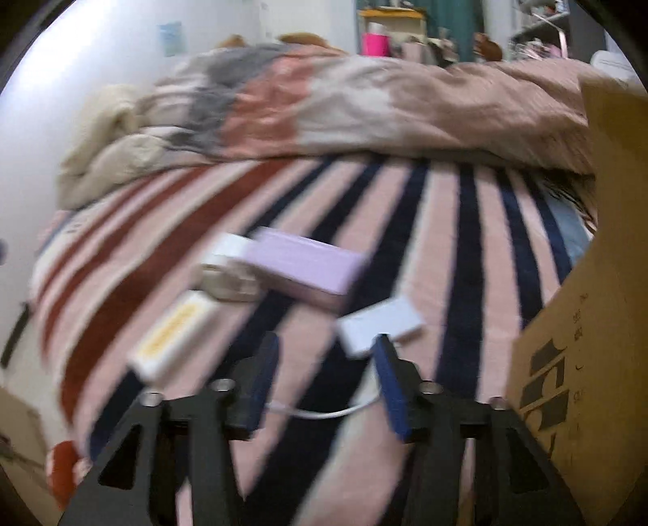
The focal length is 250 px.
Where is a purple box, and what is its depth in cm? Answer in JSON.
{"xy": [316, 272], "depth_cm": 17.0}
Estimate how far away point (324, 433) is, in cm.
12.2
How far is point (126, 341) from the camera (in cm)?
16.6
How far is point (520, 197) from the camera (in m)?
0.27
